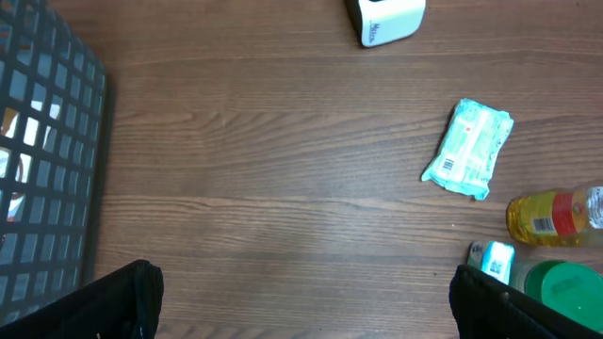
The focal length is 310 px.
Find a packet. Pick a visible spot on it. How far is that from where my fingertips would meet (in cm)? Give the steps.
Where the fingertips would meet: pixel (299, 278), depth: about 9.5 cm
Packet: pixel (468, 149), depth: about 38.8 cm
Ahead = object depth - fingertip depth = 38.8 - 9.5 = 29.3 cm
Right of the fingertips: about 21.3 cm
Down from the fingertips: about -6.1 cm
Straight-line distance = sqrt(ahead^2 + right^2 + down^2) = sqrt(29.3^2 + 21.3^2 + (-6.1)^2) = 36.7 cm
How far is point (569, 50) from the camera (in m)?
0.440
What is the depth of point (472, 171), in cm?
38.2
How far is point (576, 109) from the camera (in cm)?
42.0
